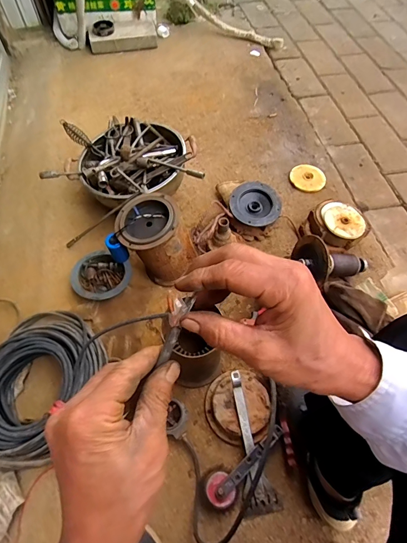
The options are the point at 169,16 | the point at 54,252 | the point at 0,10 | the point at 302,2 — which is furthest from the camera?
the point at 302,2

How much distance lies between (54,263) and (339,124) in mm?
1073

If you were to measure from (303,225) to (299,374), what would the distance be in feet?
2.64

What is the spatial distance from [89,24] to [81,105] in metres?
0.44

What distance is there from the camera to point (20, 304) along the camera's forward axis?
884 mm

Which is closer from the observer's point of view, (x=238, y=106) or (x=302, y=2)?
(x=238, y=106)

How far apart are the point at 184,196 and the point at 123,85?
65.4 centimetres

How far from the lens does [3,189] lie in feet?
3.68

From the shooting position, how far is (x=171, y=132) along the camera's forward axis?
1.02 meters

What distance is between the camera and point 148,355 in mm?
260

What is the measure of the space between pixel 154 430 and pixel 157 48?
5.658 ft

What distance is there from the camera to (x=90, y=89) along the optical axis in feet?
4.42

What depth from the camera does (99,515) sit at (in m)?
0.20

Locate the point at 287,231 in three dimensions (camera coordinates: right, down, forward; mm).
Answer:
(239, -114, 995)

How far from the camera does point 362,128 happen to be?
1.26 meters

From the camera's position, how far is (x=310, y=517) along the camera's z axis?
0.66 metres

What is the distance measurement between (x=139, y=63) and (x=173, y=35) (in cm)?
26.8

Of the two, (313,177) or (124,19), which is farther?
(124,19)

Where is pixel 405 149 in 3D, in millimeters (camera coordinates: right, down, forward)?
(697, -420, 1202)

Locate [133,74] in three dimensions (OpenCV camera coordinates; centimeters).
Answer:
(-28.9, -81.5, 143.0)

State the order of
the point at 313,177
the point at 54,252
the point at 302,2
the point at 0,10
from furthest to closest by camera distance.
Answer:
1. the point at 302,2
2. the point at 0,10
3. the point at 313,177
4. the point at 54,252

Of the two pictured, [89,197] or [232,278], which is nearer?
[232,278]

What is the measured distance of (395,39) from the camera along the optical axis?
1658 mm
